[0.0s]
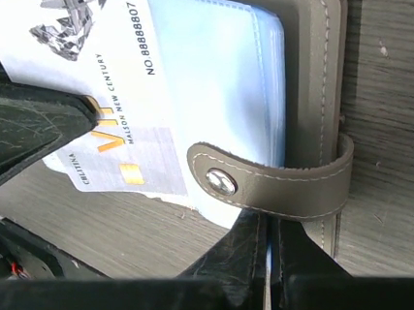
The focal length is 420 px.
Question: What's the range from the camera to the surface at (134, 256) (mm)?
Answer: 275 millimetres

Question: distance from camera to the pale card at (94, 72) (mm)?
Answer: 148 millimetres

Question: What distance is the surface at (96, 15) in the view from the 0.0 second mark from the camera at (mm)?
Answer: 133 millimetres

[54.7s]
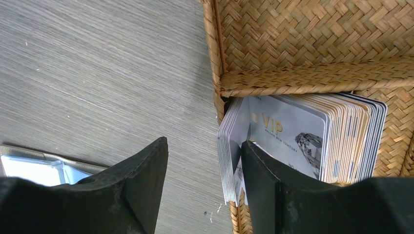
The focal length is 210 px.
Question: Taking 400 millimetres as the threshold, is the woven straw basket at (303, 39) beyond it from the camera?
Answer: no

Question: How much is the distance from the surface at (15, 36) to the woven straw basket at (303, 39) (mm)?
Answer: 262 millimetres

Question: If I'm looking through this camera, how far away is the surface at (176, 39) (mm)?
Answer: 183 millimetres

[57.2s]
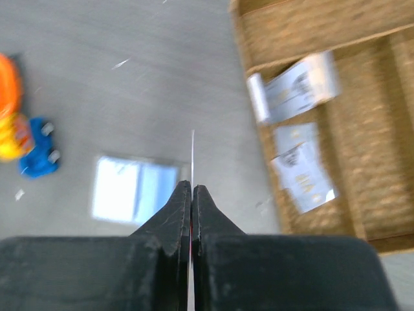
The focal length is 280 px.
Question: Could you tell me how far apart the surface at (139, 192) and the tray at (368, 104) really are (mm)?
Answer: 351 millimetres

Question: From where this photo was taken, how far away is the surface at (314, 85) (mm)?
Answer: 322 millimetres

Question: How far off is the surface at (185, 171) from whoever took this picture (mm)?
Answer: 428 millimetres

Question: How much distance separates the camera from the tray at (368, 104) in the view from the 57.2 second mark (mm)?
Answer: 381 millimetres

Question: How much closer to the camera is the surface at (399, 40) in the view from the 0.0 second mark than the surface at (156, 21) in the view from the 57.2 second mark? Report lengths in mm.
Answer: 344 millimetres

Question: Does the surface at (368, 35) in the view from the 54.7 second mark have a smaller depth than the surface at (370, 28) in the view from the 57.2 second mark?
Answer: yes

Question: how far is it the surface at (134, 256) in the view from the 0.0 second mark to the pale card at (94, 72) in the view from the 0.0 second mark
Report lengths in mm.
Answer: 157 millimetres

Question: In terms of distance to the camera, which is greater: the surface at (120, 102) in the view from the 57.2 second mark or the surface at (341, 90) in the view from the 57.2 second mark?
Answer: the surface at (120, 102) in the view from the 57.2 second mark

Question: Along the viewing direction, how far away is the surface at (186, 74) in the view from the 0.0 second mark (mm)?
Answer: 131 millimetres

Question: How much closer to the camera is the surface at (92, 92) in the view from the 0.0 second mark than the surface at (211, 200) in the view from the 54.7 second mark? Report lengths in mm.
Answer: 107 millimetres

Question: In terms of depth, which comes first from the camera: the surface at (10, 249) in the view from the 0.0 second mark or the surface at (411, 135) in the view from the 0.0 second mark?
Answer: the surface at (411, 135) in the view from the 0.0 second mark

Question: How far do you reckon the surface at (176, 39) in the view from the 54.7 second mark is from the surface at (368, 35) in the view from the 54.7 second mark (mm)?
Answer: 156 millimetres

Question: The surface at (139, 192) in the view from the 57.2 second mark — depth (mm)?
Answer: 434 millimetres

